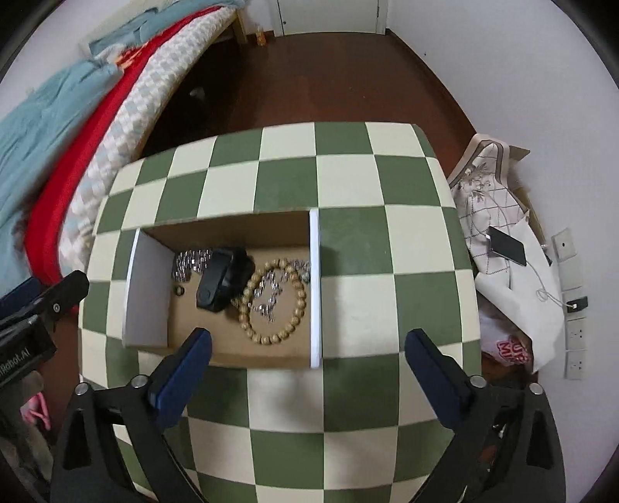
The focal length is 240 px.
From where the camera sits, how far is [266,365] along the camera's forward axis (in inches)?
6.45

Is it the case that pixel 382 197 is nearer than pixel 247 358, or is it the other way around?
pixel 247 358

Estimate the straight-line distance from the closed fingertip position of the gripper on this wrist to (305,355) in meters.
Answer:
0.10

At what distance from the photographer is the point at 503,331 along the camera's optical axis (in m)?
0.45

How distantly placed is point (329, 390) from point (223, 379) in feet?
0.35

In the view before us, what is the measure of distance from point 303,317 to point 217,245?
117 mm

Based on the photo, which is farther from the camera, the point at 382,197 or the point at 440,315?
the point at 382,197

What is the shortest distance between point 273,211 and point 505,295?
54.1 centimetres

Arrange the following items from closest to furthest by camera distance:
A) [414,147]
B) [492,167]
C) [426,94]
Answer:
[414,147] < [492,167] < [426,94]

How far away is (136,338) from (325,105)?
3.666 ft

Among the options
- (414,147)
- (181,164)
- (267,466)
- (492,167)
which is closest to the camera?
(267,466)

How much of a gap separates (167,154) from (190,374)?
0.37 m

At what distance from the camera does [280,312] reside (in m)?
0.23

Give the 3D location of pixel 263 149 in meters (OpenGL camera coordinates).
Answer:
(-0.060, 0.155, -0.295)

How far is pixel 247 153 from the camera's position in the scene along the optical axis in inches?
11.66

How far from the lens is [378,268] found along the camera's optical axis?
236mm

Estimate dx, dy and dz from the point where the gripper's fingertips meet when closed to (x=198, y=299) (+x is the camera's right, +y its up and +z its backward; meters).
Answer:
(-0.093, 0.006, -0.055)

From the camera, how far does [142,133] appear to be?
424 millimetres

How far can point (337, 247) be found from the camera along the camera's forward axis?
24.6cm

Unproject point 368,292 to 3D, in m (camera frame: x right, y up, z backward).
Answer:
(0.060, -0.029, -0.230)

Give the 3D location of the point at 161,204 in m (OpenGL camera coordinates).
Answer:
(-0.209, 0.083, -0.286)

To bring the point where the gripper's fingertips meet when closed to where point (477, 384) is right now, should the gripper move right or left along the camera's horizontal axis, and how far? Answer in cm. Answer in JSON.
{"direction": "right", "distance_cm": 6.2}

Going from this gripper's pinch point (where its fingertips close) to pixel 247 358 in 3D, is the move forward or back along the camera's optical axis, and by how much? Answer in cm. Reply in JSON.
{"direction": "forward", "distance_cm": 7.5}

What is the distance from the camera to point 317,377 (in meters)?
0.21

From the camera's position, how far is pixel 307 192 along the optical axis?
0.882 ft

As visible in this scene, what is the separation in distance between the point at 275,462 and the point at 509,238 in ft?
2.29

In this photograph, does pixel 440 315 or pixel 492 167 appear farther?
pixel 492 167
